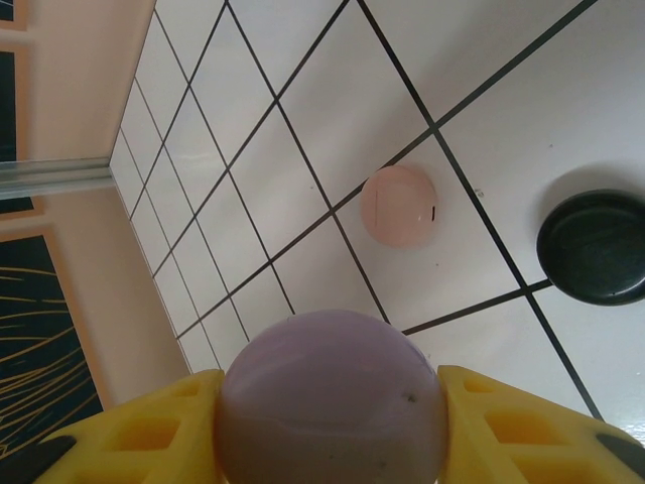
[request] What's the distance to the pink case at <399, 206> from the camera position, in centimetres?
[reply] Approximately 22.6 centimetres.
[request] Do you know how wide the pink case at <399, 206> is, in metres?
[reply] 0.046 metres or so.
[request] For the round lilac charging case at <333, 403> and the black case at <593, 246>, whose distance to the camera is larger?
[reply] The black case is the farther one.
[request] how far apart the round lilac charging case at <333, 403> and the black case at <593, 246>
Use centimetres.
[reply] Best guess: 14.6 centimetres.
